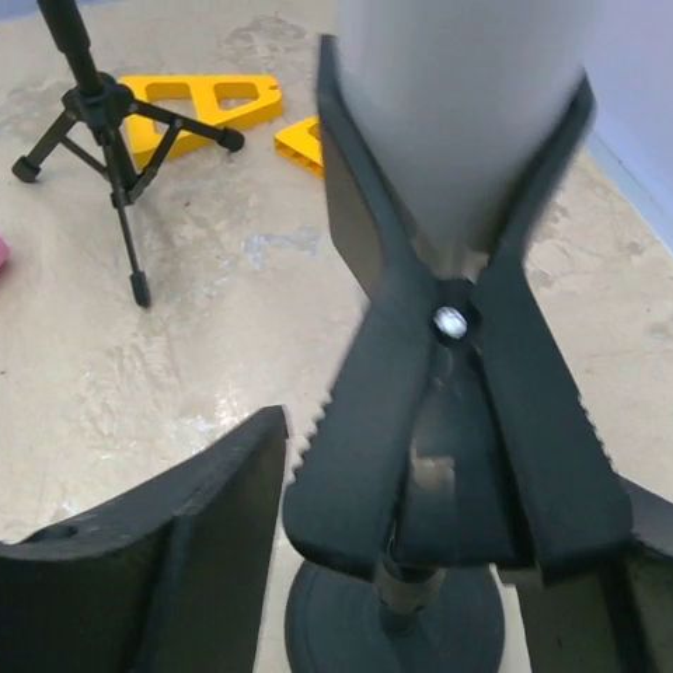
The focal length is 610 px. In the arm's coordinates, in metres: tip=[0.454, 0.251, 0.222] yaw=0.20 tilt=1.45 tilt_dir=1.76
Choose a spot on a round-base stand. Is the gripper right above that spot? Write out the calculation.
Round-base stand: at (340, 641)
Going straight down, the gripper lands at: (386, 452)
Offset right in the picture ~ -0.012 m
Offset up in the picture ~ -0.008 m
Picture right, in the arm's axes = (cos(yaw), sin(yaw)) = (cos(0.20), sin(0.20)) = (0.980, 0.199)
Picture up, in the arm's axes = (-sin(yaw), cos(yaw)) = (-0.199, 0.980)
Move = offset right * picture right + offset up * picture up = -0.012 * (0.980, 0.199) + (-0.008) * (-0.199, 0.980) = (-0.010, -0.010) m
New position = tip + move = (0.454, 0.251) + (-0.010, -0.010) = (0.444, 0.241) m
Length of the move = sqrt((-0.010)**2 + (-0.010)**2) = 0.014 m
Lined up (within 0.02 m)? 0.014 < 0.02, so yes
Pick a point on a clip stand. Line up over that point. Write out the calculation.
Clip stand: at (100, 101)
Going straight down, the gripper lands at: (386, 452)
Offset right in the picture ~ -0.167 m
Offset up in the picture ~ 0.267 m
Picture right, in the arm's axes = (cos(yaw), sin(yaw)) = (cos(0.20), sin(0.20)) = (0.980, 0.199)
Picture up, in the arm's axes = (-sin(yaw), cos(yaw)) = (-0.199, 0.980)
Move = offset right * picture right + offset up * picture up = -0.167 * (0.980, 0.199) + 0.267 * (-0.199, 0.980) = (-0.217, 0.228) m
New position = tip + move = (0.454, 0.251) + (-0.217, 0.228) = (0.237, 0.479) m
Length of the move = sqrt((-0.217)**2 + 0.228**2) = 0.315 m
Lined up already (within 0.02 m)? 0.315 >= 0.02, so no
